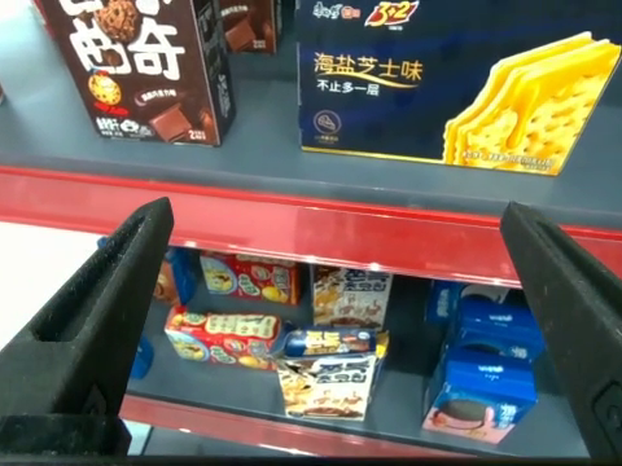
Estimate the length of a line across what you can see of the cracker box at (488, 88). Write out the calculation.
Physical size: about 15.6 cm
Endpoints: (299, 88), (603, 88)
Size in the image = 603 - 299 = 304 px
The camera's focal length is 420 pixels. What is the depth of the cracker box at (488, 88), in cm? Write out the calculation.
Distance = focal length * physical size / size in the image = 420 * 15.6 / 304 = 21.6 cm
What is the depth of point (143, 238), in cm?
10.4
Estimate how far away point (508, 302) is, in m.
0.522
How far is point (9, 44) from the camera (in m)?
0.402
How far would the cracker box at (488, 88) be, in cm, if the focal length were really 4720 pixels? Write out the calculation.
Distance = focal length * physical size / size in the image = 4720 * 15.6 / 304 = 242.2 cm
